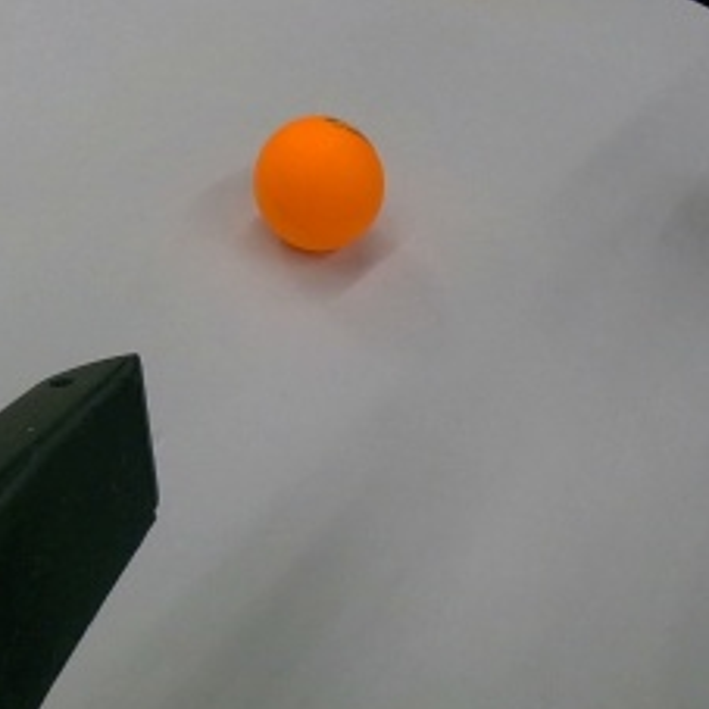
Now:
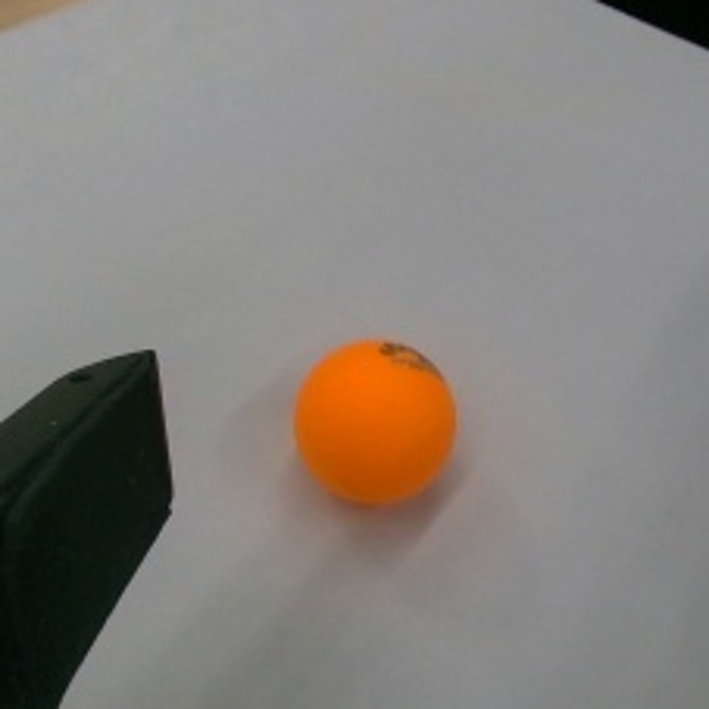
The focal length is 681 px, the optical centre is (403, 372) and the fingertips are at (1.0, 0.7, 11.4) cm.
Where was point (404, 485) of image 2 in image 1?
[339, 234]
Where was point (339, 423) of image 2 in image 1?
[289, 181]
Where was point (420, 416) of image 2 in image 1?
[354, 175]
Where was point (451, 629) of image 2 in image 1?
[373, 346]
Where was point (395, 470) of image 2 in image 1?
[332, 213]
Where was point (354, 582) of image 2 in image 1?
[298, 310]
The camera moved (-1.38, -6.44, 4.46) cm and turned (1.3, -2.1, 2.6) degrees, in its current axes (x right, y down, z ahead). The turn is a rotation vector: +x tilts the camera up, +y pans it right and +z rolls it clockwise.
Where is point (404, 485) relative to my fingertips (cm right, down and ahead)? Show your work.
Match in image 1: (339, 234)
Lens distortion: small
With the camera's turn undone = (339, 234) rotated by (-1.3, 2.1, -2.6) degrees = (359, 253)
Disparity in y = 253 - 485 = -232 px
Pixels from centre = 253 - 372 = -119 px
Depth = (focal length * move down - pixels from centre * move ahead) / disparity = (681 * (-6.44) - (-119) * 4.46) / (-232) = (-4385.64 - (-530.74)) / (-232) = -3854.9 / (-232) = 16.6 cm
Right of the camera = (x - centre x) * depth / focal length = (404 - 403) * 16.6 / 681 = 0.0 cm
Down from the camera = (y - centre y) * depth / focal length = (485 - 372) * 16.6 / 681 = 2.8 cm
Offset = (right, down, depth) - fingertips = (0.0, 2.8, 16.6) - (1.0, 0.7, 11.4) = (-1.0, 2.1, 5.2) cm
Between the fingers? no
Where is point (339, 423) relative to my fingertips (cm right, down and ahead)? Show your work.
Match in image 1: (289, 181)
Lens distortion: small
With the camera's turn undone = (289, 181) rotated by (-1.3, 2.1, -2.6) degrees = (307, 203)
Disparity in y = 203 - 423 = -220 px
Pixels from centre = 203 - 372 = -169 px
Depth = (focal length * move down - pixels from centre * move ahead) / disparity = (681 * (-6.44) - (-169) * 4.46) / (-220) = (-4385.64 - (-753.74)) / (-220) = -3631.9 / (-220) = 16.5 cm
Right of the camera = (x - centre x) * depth / focal length = (339 - 403) * 16.5 / 681 = -1.6 cm
Down from the camera = (y - centre y) * depth / focal length = (423 - 372) * 16.5 / 681 = 1.2 cm
Offset = (right, down, depth) - fingertips = (-1.6, 1.2, 16.5) - (1.0, 0.7, 11.4) = (-2.6, 0.5, 5.1) cm
Between the fingers? no
